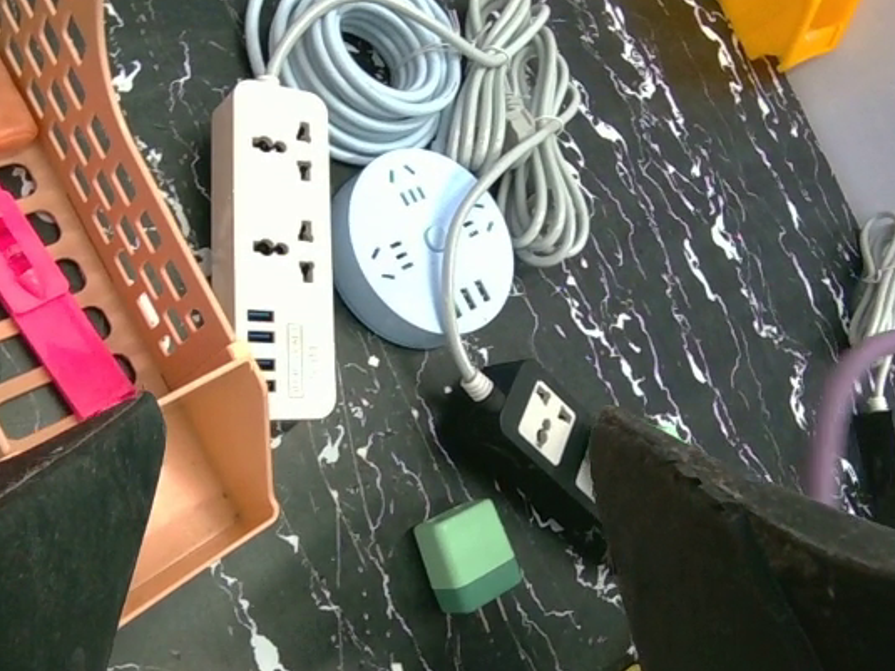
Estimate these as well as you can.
Query: If a cursor that belongs on the green cube at 465,549 sat on the white adapter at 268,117 instead, which way would it be off, right or left?
Result: left
Query: In the camera's view, which direction should the gripper travel to get farther from the white adapter, right or left?
Result: right
